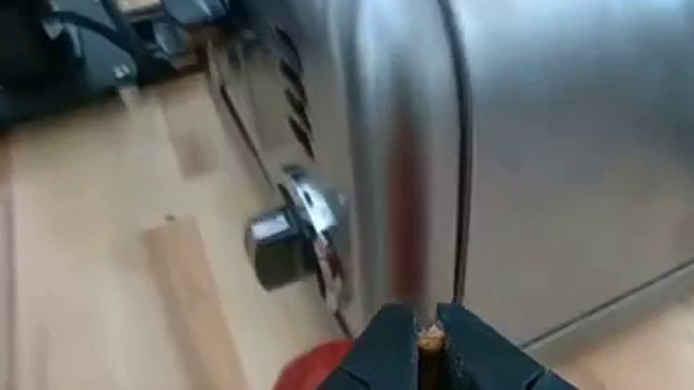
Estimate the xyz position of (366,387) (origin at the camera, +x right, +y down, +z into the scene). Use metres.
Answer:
(0.002, 0.024, 0.069)

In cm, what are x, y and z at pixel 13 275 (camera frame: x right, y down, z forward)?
(-17.0, 4.1, 29.6)

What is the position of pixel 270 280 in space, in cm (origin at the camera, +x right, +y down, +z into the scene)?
(-2.8, 3.2, 21.0)

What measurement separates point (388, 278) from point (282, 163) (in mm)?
77

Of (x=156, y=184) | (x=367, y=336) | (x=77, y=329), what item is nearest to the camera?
(x=367, y=336)

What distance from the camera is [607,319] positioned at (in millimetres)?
231

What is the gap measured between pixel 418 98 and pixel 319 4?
0.032 meters

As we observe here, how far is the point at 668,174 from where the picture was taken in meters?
0.176

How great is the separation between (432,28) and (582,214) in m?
0.082

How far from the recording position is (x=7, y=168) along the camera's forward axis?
0.353m

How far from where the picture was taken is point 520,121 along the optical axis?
13.2 cm

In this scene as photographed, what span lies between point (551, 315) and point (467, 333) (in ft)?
0.441

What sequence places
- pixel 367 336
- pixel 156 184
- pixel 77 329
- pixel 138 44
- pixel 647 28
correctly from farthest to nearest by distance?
pixel 138 44 → pixel 156 184 → pixel 77 329 → pixel 647 28 → pixel 367 336

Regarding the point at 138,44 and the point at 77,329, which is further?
the point at 138,44

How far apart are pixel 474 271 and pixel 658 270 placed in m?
0.107

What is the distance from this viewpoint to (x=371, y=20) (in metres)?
0.123

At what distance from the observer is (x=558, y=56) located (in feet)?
0.421

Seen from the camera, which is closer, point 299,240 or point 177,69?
point 299,240

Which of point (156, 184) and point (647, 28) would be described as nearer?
point (647, 28)

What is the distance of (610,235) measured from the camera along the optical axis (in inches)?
7.29

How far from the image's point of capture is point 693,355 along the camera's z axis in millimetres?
238

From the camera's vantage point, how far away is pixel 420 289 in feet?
0.542

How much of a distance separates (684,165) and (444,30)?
107mm
